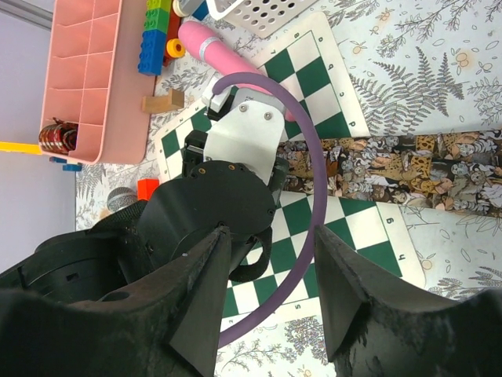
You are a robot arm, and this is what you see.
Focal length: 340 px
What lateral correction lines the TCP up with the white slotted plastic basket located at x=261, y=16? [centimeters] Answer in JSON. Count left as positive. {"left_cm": 1.3}
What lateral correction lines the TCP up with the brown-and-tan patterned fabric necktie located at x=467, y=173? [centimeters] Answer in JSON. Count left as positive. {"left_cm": -17.0}
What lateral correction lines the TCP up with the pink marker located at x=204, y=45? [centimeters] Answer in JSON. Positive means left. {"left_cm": 9.2}
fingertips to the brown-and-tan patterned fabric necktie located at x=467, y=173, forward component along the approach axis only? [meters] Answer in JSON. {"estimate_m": 0.120}
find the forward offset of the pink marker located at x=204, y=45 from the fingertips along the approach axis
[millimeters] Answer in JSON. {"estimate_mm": 358}
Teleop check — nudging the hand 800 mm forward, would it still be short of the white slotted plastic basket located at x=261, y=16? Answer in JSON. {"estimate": false}
